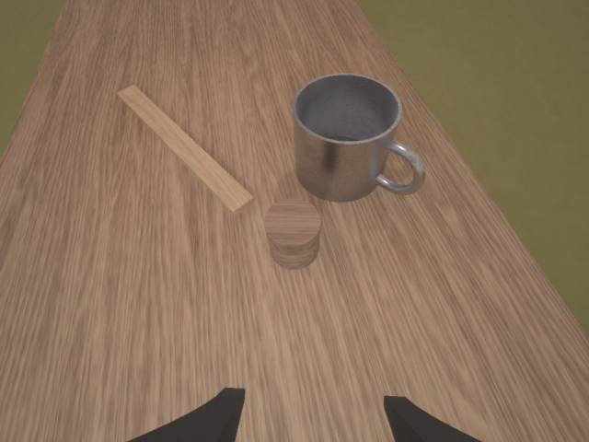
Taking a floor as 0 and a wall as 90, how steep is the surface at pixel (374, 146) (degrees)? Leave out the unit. 90
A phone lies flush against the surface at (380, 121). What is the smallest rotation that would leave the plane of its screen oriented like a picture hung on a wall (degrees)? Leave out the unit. 0
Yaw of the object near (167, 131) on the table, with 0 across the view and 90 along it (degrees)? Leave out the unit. 48
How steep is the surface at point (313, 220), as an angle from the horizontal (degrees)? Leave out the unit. 0
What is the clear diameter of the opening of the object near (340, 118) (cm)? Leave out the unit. 9.1
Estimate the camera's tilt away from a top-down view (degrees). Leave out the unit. 32
